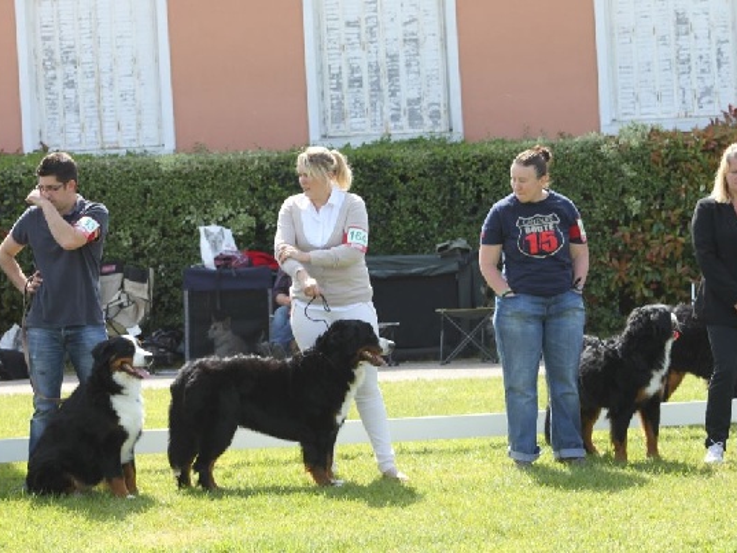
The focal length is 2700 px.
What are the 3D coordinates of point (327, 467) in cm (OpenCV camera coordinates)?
(-20, 93, 1321)

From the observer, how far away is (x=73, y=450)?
12.8 metres

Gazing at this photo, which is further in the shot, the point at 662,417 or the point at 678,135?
the point at 678,135

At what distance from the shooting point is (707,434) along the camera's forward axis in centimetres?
1422

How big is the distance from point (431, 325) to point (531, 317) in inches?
425

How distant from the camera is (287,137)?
92.4ft

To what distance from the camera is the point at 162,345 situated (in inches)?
975

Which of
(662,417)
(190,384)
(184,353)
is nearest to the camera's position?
(190,384)

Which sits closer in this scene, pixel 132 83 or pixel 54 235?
pixel 54 235

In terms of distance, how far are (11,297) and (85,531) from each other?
1472 cm

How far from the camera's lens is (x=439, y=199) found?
1016 inches

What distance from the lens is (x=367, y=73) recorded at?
1110 inches

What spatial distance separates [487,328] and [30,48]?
265 inches

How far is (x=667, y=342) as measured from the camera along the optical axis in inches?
550

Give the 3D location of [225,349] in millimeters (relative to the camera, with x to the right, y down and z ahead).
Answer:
(-1273, 649, 24088)

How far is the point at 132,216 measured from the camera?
85.0 feet

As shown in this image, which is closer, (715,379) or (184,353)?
(715,379)

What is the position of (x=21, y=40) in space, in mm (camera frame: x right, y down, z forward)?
(-3613, -2456, 28113)

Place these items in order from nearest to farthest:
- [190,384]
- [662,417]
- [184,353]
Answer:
[190,384] → [662,417] → [184,353]

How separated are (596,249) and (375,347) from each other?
502 inches

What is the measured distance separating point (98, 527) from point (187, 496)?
1.45 meters

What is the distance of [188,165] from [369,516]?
48.6ft

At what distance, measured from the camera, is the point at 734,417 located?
16.3m
